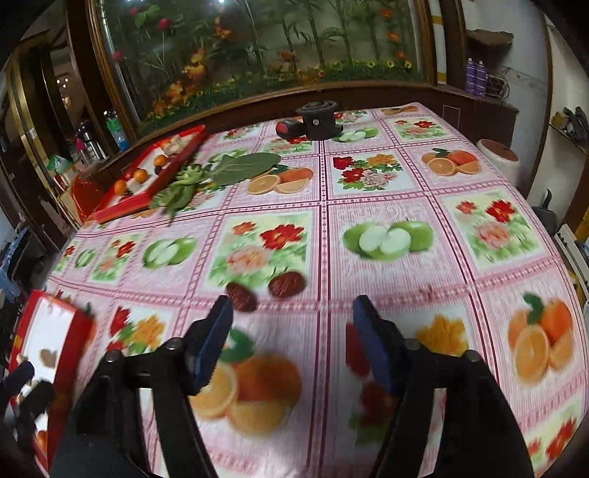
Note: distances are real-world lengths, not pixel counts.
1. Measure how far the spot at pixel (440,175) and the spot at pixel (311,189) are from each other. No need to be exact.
The Euclidean distance from the spot at pixel (440,175) to the spot at pixel (311,189) measures 0.14 meters.
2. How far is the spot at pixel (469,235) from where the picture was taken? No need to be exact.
From the lens, the spot at pixel (469,235) is about 0.14 meters away.
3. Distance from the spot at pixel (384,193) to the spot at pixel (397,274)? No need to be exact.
The actual distance between the spot at pixel (397,274) and the spot at pixel (384,193) is close to 0.09 meters.
